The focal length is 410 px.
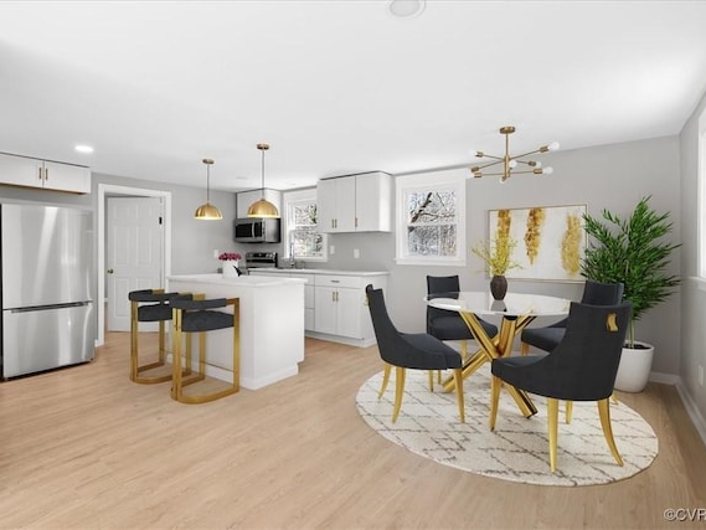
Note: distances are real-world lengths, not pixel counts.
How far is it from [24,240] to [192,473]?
312 centimetres

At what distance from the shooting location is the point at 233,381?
352 cm

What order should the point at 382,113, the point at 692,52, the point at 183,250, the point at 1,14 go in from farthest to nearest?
the point at 183,250 > the point at 382,113 > the point at 692,52 > the point at 1,14

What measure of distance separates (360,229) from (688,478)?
12.8ft

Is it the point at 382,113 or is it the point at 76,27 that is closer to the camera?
the point at 76,27

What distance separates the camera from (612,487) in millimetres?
2085

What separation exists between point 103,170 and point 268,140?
2601 mm

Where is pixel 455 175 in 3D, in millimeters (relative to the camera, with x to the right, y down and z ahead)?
(1220, -1059, 4838)

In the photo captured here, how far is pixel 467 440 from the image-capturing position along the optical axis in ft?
8.48

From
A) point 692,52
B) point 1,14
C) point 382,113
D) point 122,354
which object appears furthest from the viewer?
point 122,354

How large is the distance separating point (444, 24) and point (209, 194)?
524cm

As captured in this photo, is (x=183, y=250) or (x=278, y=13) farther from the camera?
(x=183, y=250)

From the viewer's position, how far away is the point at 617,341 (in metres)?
2.16

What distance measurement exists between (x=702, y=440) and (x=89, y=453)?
3753 millimetres

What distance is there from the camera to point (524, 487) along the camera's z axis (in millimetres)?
2084

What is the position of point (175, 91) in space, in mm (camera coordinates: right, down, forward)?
(-1184, -1158, 2682)

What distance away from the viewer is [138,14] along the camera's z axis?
1813mm

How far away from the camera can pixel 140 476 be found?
84.2 inches

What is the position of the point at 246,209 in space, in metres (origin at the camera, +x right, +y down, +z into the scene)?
(-1.78, -0.93, 6.71)

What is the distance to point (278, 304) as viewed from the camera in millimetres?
3760

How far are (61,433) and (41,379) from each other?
5.08 ft

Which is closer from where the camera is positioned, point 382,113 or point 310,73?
point 310,73

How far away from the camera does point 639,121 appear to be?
328cm
